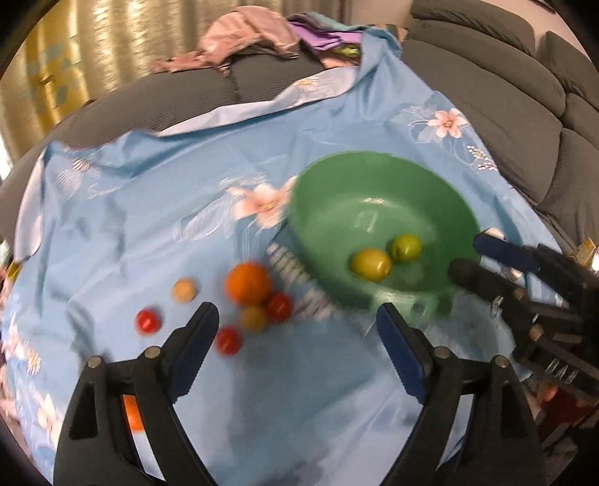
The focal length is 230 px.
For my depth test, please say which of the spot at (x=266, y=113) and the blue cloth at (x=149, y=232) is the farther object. The spot at (x=266, y=113)
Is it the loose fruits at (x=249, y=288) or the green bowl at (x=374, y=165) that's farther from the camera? The green bowl
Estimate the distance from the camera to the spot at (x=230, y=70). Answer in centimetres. 42.9 cm
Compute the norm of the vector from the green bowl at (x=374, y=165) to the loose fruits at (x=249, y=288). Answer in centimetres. 21.9 cm
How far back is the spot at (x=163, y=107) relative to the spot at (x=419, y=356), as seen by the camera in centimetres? 30.7 cm
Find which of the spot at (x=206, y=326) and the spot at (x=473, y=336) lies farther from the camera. The spot at (x=473, y=336)
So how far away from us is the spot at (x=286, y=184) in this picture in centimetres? 30.4 cm
